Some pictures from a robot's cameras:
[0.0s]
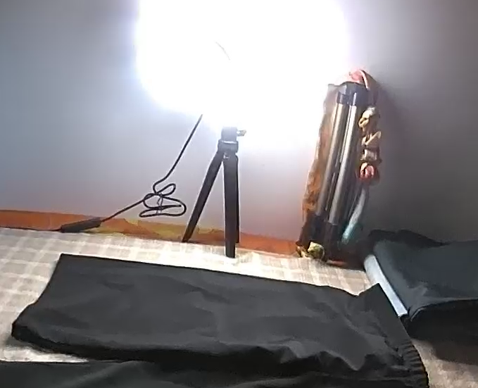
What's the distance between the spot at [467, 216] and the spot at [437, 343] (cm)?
approximately 36.0 centimeters

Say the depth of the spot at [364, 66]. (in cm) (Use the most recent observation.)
approximately 72.0 centimeters

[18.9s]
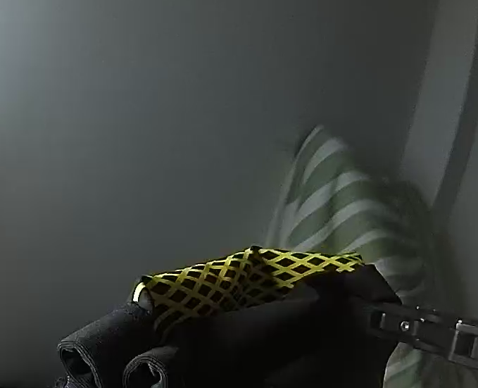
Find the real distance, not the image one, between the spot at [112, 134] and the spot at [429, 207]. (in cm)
approximately 84.7 centimeters

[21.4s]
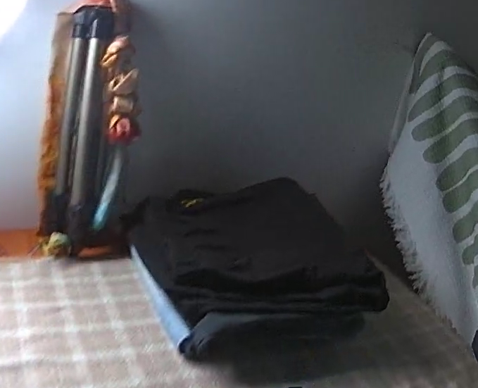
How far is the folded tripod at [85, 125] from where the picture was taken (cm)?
approximately 46.3 centimeters

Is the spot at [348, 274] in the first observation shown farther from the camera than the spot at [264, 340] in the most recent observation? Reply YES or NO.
YES

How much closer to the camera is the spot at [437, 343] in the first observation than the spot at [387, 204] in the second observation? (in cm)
10.1 centimeters

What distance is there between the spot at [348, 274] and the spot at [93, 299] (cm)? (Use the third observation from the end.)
approximately 41.9 centimeters

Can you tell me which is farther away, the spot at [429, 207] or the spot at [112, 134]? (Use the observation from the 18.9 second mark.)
the spot at [429, 207]

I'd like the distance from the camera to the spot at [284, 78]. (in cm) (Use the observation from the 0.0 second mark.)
approximately 71.6 centimeters

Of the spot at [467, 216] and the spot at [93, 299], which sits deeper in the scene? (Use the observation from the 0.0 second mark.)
the spot at [467, 216]

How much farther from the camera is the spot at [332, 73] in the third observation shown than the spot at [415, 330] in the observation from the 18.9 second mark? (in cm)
47.6 centimeters

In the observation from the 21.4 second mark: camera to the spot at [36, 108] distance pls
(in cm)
approximately 48.3 centimeters

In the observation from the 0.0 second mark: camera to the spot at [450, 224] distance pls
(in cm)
approximately 81.6 centimeters

